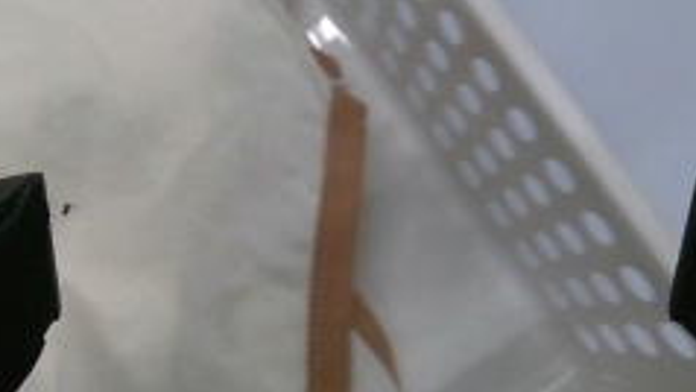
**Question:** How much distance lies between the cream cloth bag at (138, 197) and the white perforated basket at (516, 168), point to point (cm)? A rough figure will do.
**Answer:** About 11 cm, straight-line.

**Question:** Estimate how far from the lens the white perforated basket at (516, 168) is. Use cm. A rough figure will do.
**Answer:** The camera is 16 cm from the white perforated basket at (516, 168).

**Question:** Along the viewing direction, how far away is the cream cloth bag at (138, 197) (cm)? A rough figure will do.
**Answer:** 19 cm from the camera.

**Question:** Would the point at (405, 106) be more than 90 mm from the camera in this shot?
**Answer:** yes

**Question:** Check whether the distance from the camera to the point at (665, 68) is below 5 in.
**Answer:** no

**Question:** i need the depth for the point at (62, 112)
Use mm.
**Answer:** Close to 199 mm.

